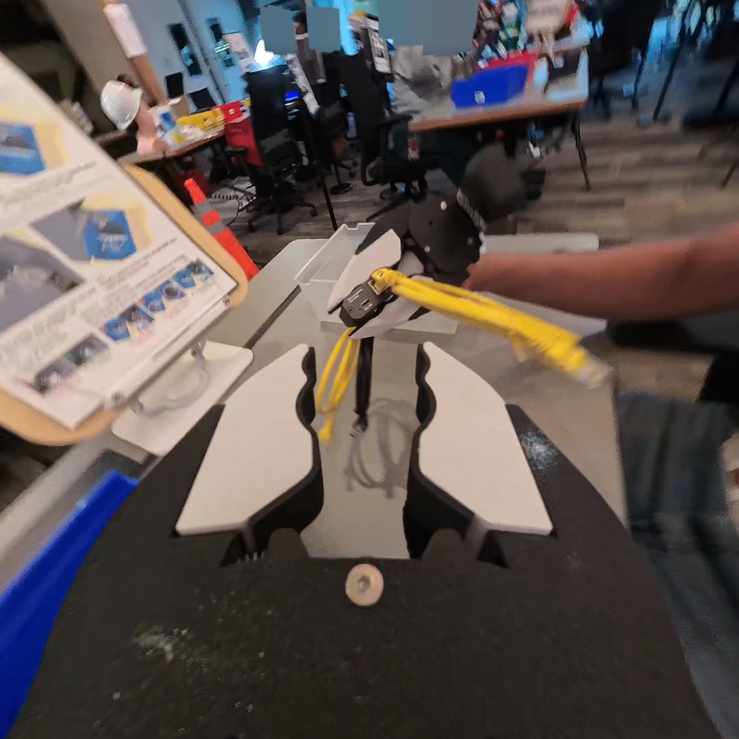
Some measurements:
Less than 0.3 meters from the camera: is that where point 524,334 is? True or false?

True

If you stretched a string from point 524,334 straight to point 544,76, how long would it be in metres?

2.36

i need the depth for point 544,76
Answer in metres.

1.68

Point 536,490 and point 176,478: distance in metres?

0.08

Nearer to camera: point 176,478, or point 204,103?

point 176,478

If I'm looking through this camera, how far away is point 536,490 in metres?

0.07

